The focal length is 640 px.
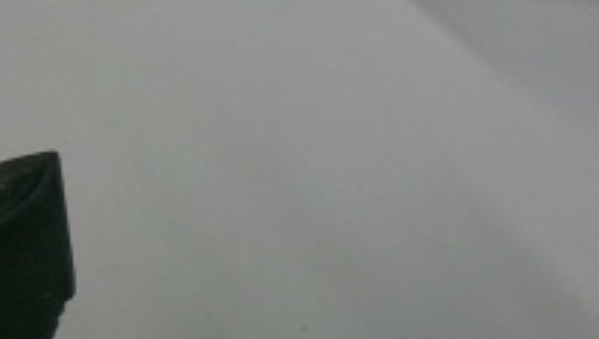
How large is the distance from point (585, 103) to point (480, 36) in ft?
0.158

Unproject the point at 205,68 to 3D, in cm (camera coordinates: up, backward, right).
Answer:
(3.7, -23.2, -3.4)

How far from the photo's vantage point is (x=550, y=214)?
208 millimetres

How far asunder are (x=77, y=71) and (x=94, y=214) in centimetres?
5.9

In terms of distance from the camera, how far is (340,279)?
0.191 m

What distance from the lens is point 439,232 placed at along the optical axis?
0.202 m

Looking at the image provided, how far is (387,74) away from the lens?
23.6 centimetres

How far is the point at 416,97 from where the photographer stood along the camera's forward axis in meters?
0.231

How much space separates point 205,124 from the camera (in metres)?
0.218

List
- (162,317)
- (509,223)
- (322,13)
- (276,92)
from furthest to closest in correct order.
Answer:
(322,13) > (276,92) > (509,223) > (162,317)

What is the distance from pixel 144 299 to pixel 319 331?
0.166 ft

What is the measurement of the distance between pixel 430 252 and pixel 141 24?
136 mm

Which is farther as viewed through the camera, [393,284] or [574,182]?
[574,182]

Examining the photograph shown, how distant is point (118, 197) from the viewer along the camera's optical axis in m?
0.201

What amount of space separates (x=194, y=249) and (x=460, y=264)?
0.081 meters

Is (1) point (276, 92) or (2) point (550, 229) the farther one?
(1) point (276, 92)

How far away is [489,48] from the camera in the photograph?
247 millimetres

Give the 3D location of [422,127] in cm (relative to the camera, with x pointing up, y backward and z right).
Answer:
(1.5, -22.4, 4.4)

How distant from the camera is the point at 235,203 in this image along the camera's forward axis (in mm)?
203

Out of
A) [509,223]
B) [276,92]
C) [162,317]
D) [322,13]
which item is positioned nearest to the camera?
[162,317]

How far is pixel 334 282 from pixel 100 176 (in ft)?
0.265

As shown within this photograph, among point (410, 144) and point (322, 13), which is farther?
point (322, 13)

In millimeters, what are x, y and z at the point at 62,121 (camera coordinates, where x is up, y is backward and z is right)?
(16, -215, -79)
